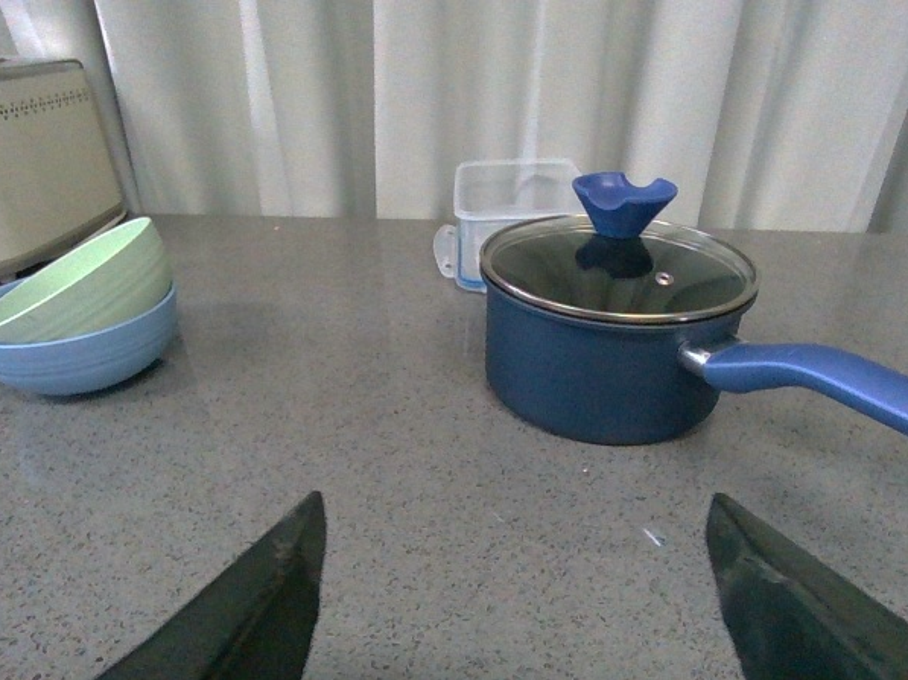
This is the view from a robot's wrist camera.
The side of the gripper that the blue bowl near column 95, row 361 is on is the left.
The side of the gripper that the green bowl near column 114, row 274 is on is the left.
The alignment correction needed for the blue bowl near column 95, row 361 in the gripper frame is 9 in to the left and 4 in down.
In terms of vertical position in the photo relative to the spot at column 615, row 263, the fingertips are further down.
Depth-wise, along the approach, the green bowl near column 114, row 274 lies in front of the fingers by 11 in.
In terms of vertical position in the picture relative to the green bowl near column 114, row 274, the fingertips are further down.
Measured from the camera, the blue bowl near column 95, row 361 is 15 in away.
